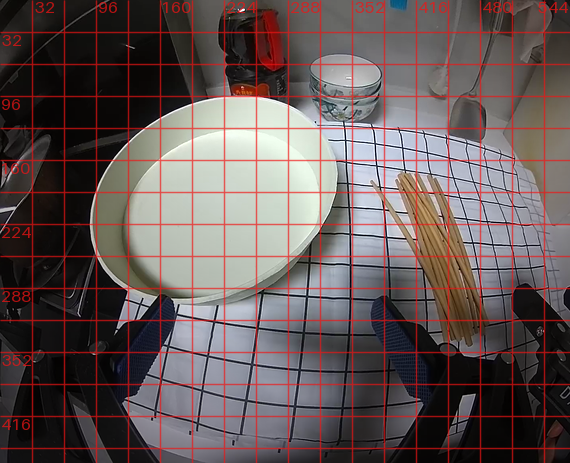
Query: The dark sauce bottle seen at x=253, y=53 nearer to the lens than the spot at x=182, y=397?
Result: no
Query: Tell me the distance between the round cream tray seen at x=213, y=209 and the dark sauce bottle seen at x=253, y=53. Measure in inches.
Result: The straight-line distance between the round cream tray seen at x=213, y=209 and the dark sauce bottle seen at x=253, y=53 is 9.1 inches.
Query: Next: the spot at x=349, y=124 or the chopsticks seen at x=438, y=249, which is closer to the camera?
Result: Between the spot at x=349, y=124 and the chopsticks seen at x=438, y=249, the one closer to the camera is the chopsticks seen at x=438, y=249.
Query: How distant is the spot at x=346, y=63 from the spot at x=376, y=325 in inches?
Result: The spot at x=376, y=325 and the spot at x=346, y=63 sit about 16.1 inches from each other.
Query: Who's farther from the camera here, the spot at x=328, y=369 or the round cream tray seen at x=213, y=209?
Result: Ranking the spot at x=328, y=369 and the round cream tray seen at x=213, y=209 by depth, the farther comes out as the round cream tray seen at x=213, y=209.
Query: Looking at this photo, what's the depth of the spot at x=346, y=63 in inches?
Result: Relative to the camera, the spot at x=346, y=63 sits at a depth of 13.3 inches.
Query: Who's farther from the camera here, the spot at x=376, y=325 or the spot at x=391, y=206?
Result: Of the spot at x=376, y=325 and the spot at x=391, y=206, the one with the larger depth is the spot at x=391, y=206.
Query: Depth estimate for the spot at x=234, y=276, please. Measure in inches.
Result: Looking through the camera, the spot at x=234, y=276 is about 9.5 inches away.
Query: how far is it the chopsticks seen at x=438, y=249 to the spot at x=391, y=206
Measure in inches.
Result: The chopsticks seen at x=438, y=249 and the spot at x=391, y=206 sit about 3.3 inches from each other.
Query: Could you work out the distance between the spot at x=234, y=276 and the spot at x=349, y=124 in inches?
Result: The spot at x=234, y=276 and the spot at x=349, y=124 are 11.7 inches apart.
